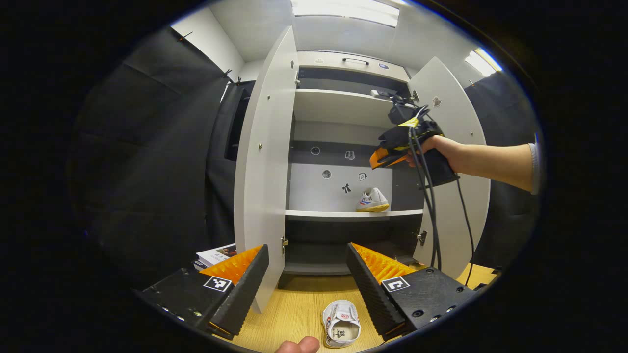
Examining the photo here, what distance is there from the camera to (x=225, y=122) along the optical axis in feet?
2.595

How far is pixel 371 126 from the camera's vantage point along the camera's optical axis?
652mm

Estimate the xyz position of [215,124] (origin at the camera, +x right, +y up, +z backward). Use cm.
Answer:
(-60.5, 37.3, -78.8)

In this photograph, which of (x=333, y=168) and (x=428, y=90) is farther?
(x=333, y=168)

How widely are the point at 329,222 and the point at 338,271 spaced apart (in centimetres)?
26.9

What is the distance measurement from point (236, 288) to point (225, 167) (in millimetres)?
835

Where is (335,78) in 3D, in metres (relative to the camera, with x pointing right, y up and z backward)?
(0.101, 0.489, -0.551)

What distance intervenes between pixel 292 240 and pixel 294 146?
17.49 inches

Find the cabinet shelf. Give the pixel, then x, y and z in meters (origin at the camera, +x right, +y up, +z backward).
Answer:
(372,215), at (0.158, -0.114, -0.380)

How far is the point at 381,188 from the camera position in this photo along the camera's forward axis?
63.0 centimetres

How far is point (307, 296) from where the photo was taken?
0.355 m

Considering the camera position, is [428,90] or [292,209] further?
[292,209]

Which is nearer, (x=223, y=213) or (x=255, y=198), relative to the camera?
(x=255, y=198)

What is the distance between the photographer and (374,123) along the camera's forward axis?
63.0 cm

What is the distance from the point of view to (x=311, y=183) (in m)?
0.628

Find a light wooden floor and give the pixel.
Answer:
(294,314)

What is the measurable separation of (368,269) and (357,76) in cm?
72.4

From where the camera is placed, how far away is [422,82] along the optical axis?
0.362 meters

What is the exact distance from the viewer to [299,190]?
0.629m
